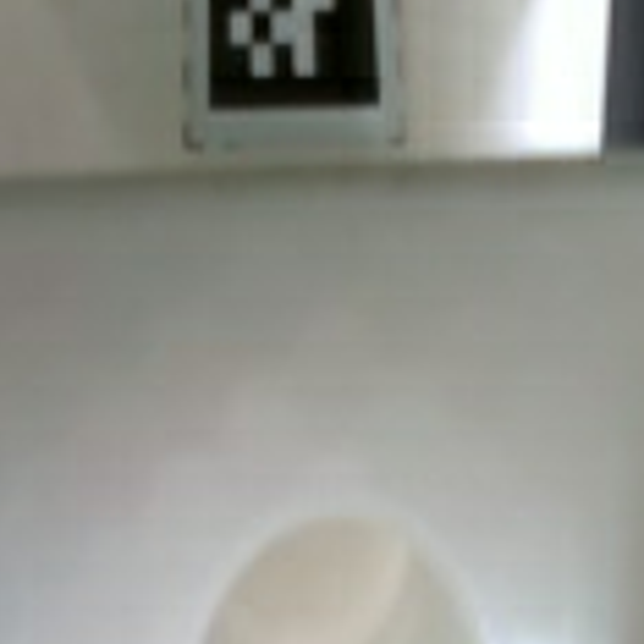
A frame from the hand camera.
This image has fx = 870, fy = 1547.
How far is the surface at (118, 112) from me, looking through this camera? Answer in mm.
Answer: 94 millimetres
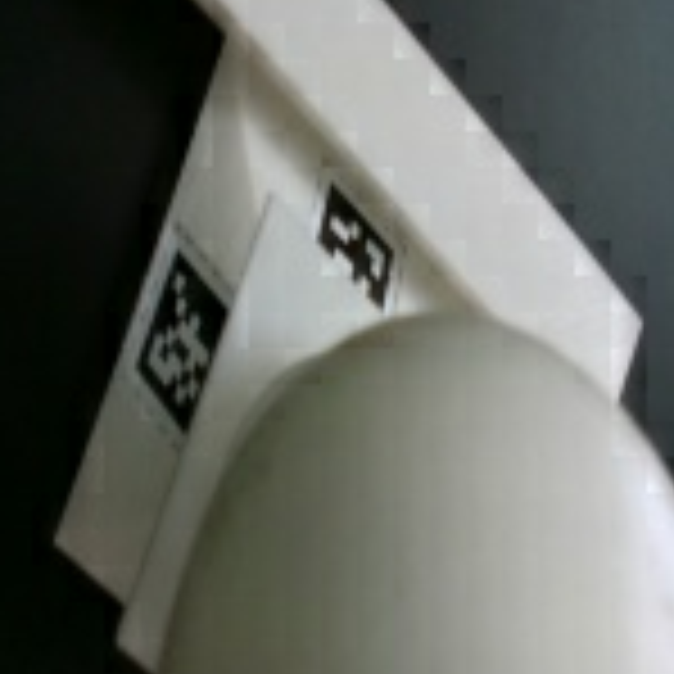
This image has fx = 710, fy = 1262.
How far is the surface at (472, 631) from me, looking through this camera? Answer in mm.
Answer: 65 millimetres
